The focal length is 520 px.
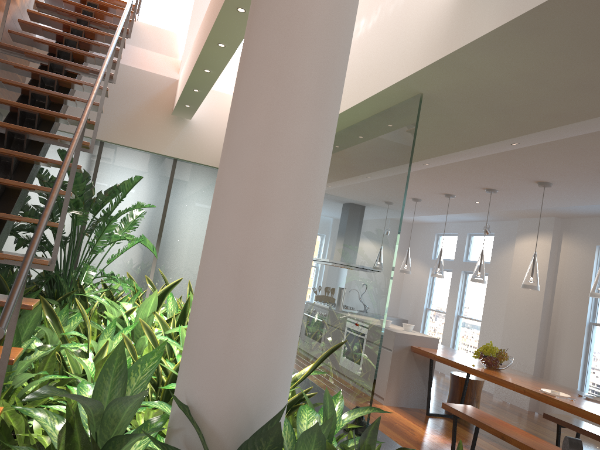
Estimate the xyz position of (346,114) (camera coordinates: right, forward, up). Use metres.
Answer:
(0.27, 3.01, 0.64)

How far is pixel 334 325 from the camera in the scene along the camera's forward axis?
2861 mm

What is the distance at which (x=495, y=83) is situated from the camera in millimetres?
2218

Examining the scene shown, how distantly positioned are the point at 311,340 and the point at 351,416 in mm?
980

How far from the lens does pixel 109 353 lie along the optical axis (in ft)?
8.38

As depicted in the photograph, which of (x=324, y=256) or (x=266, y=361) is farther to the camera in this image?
(x=324, y=256)

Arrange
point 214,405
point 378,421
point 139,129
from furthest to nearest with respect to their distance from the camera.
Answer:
point 139,129 → point 378,421 → point 214,405

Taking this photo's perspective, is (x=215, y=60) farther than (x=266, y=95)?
Yes

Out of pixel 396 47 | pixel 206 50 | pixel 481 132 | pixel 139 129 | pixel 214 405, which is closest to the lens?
pixel 214 405

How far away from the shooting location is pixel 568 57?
1887mm

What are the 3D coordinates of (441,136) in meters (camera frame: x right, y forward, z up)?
(0.84, 3.09, 0.53)

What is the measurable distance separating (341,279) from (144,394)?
167cm

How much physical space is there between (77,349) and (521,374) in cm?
439

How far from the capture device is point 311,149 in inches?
57.2

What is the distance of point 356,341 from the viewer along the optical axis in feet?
8.47

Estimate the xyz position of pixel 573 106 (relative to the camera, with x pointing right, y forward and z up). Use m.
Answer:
(1.22, 2.32, 0.53)

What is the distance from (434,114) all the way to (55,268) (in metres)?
3.01

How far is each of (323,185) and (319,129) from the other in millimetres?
161

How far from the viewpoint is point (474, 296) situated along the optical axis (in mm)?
8929

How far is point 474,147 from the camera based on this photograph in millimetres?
3225

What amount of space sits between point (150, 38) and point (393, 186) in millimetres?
4154

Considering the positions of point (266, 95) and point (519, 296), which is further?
point (519, 296)

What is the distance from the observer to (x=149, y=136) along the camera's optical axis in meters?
5.43
